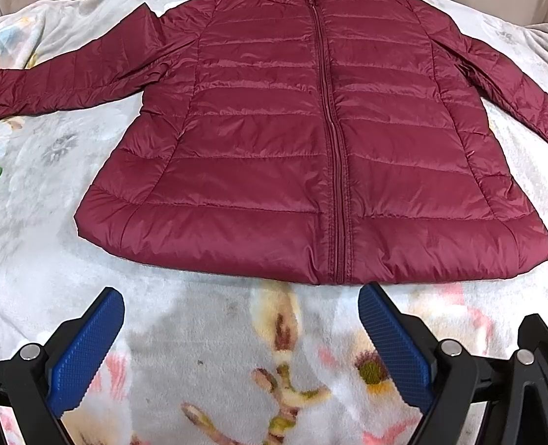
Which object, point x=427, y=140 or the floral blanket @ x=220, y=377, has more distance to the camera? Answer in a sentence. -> When point x=427, y=140 and the floral blanket @ x=220, y=377 are compared by camera distance, the farther is point x=427, y=140.
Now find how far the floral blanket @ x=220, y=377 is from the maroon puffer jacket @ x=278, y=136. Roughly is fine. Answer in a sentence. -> From the maroon puffer jacket @ x=278, y=136 to the floral blanket @ x=220, y=377 it is 0.29 m.
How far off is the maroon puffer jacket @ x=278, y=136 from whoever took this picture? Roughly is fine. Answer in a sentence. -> Looking through the camera, the maroon puffer jacket @ x=278, y=136 is about 0.38 m away.
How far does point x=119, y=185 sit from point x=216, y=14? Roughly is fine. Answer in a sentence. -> In the real scene, point x=216, y=14 and point x=119, y=185 are separated by 0.38 m, point to point.
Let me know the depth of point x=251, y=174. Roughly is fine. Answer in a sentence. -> The distance between the lens and point x=251, y=174 is 0.35 m.
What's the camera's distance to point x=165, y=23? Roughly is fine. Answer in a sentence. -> The range from the camera to point x=165, y=23 is 0.45 m.
